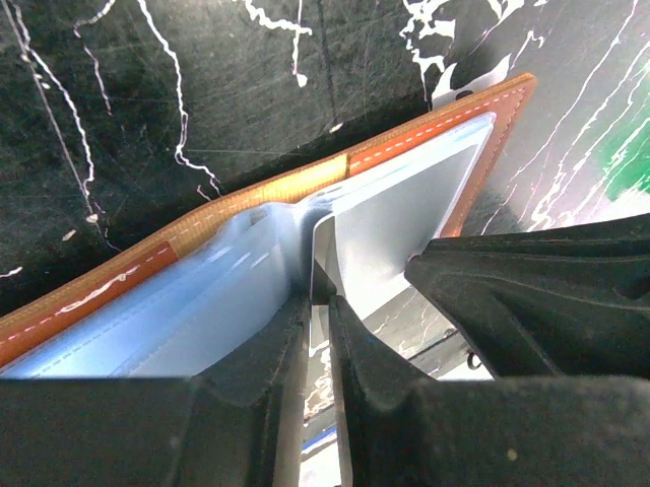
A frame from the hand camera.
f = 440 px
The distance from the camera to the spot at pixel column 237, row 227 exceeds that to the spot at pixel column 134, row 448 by three inches.
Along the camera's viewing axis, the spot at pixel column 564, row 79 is six inches out.
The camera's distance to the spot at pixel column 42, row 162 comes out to three inches.
